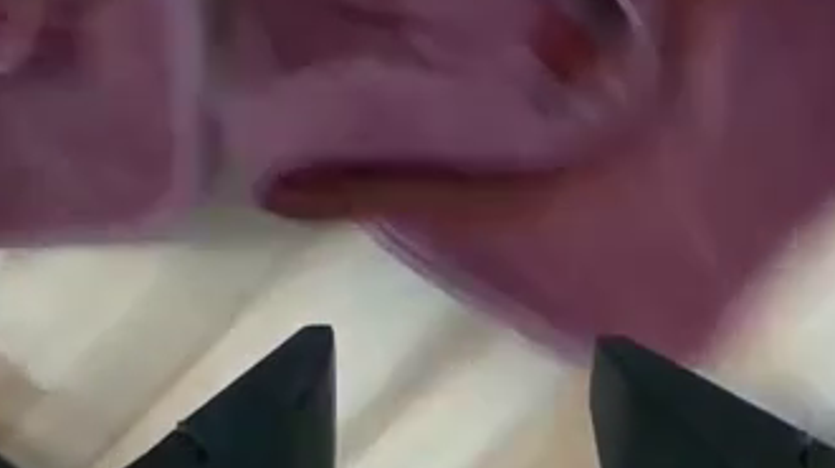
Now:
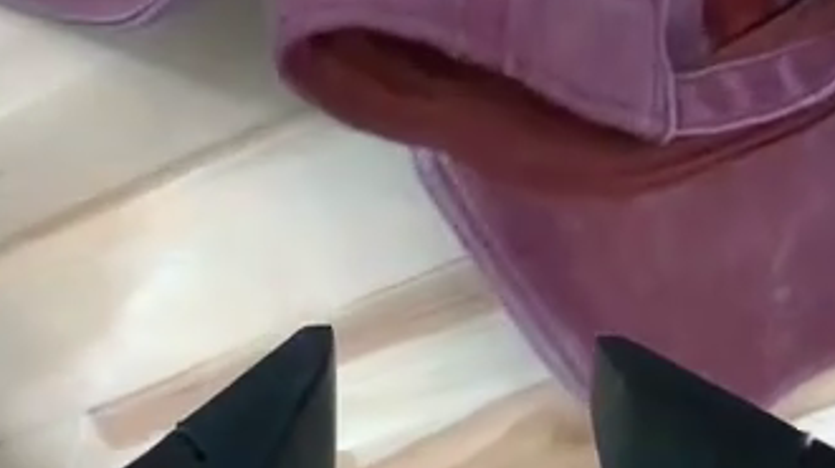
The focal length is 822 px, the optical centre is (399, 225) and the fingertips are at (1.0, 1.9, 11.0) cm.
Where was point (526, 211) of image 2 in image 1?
[467, 242]
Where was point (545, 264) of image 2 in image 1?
[495, 274]
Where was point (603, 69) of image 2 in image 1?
[489, 133]
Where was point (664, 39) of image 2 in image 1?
[528, 98]
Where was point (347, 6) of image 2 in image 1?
[290, 155]
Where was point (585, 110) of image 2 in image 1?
[484, 167]
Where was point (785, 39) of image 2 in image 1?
[611, 66]
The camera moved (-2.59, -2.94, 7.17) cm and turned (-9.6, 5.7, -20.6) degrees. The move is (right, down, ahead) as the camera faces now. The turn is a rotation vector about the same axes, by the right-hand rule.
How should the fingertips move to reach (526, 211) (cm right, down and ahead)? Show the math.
Same point in image 1: (467, 242)
Lens distortion: small
Corrected for the turn = (467, 242) rotated by (9.6, -5.7, 20.6) degrees = (401, 115)
Shift in x = 401 - 526 = -125 px
Pixels from centre = 401 - 399 = 2 px
Depth = (focal length × move right - pixels from centre × move ahead) / shift = (822 × (-2.59) - 2 × 7.17) / (-125) = (-2128.98 - 14.34) / (-125) = -2143.32 / (-125) = 17.1 cm
Right of the camera = (x - centre x) × depth / focal length = (526 - 399) × 17.1 / 822 = 2.6 cm
Down from the camera = (y - centre y) × depth / focal length = (211 - 225) × 17.1 / 822 = -0.3 cm
Offset = (right, down, depth) - fingertips = (2.6, -0.3, 17.1) - (1.0, 1.9, 11.0) = (1.6, -2.2, 6.1) cm
Would closing now pinch that exact spot? no
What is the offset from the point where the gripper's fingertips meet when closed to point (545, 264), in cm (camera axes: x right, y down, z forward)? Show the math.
Same point in image 1: (495, 274)
Lens distortion: small
Corrected for the turn = (495, 274) rotated by (9.6, -5.7, 20.6) degrees = (416, 155)
Shift in x = 416 - 545 = -129 px
Pixels from centre = 416 - 399 = 17 px
Depth = (focal length × move right - pixels from centre × move ahead) / shift = (822 × (-2.59) - 17 × 7.17) / (-129) = (-2128.98 - 121.89) / (-129) = -2250.87 / (-129) = 17.4 cm
Right of the camera = (x - centre x) × depth / focal length = (545 - 399) × 17.4 / 822 = 3.1 cm
Down from the camera = (y - centre y) × depth / focal length = (264 - 225) × 17.4 / 822 = 0.8 cm
Offset = (right, down, depth) - fingertips = (3.1, 0.8, 17.4) - (1.0, 1.9, 11.0) = (2.1, -1.1, 6.4) cm
Would closing now pinch that exact spot? no
